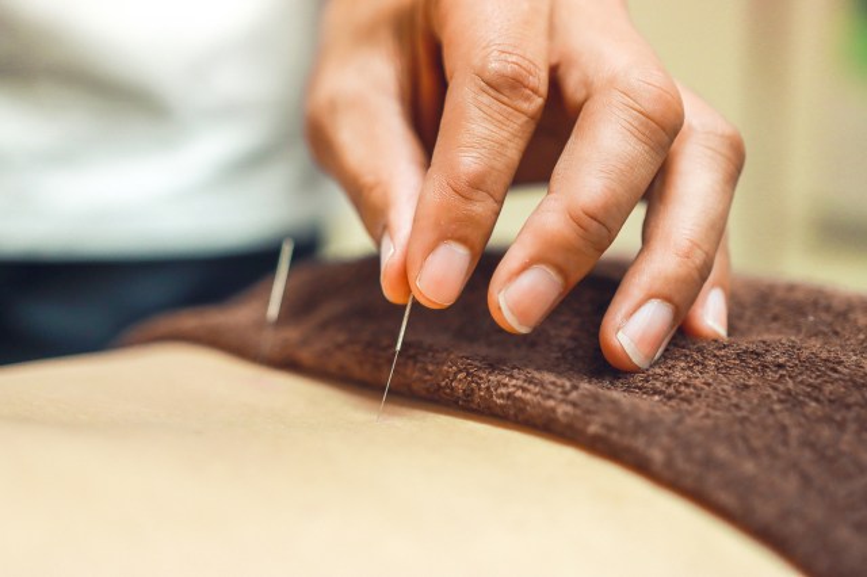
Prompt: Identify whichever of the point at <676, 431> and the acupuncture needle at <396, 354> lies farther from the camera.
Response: the acupuncture needle at <396, 354>

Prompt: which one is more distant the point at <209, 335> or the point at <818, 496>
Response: the point at <209, 335>

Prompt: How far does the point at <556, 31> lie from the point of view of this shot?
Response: 27.4 centimeters

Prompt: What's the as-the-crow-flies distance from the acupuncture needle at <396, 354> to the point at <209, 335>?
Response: 7.6 centimeters

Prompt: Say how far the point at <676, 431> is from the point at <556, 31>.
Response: 10.4 centimeters

